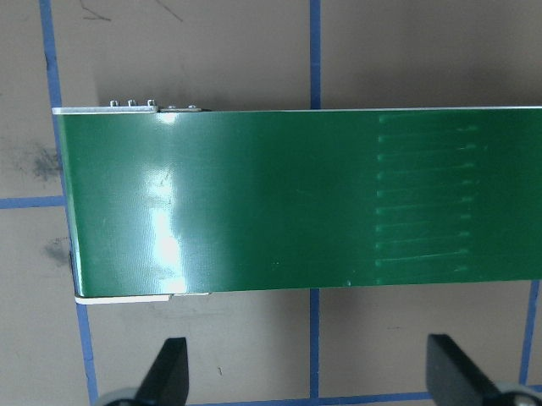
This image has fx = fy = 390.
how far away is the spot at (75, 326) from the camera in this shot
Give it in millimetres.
408 mm.
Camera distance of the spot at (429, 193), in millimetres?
It's about 329 mm away.
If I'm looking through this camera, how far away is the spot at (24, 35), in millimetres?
Its depth is about 352 mm.
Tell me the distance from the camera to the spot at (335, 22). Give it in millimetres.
363 mm.
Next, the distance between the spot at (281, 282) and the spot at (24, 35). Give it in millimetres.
Roughly 319 mm.
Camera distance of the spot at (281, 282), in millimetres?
It's about 334 mm away.
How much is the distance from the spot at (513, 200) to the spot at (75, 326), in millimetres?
They're about 439 mm apart.
